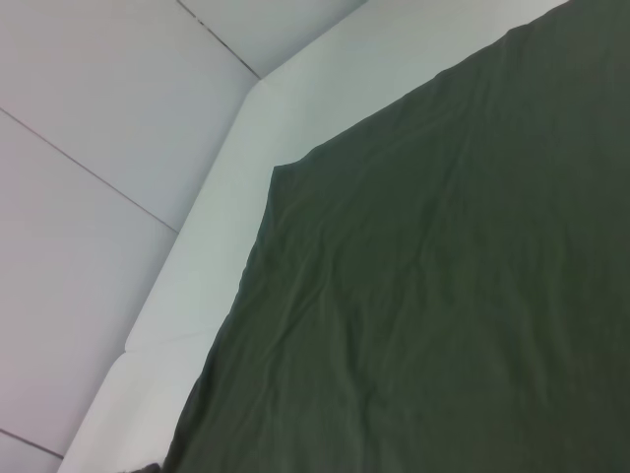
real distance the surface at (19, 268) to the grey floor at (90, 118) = 26 cm
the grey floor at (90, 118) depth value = 95 cm
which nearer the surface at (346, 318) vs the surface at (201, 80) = the surface at (346, 318)
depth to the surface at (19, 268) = 83 cm
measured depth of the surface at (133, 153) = 99 cm
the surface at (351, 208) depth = 62 cm
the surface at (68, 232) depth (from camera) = 89 cm
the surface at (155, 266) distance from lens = 96 cm
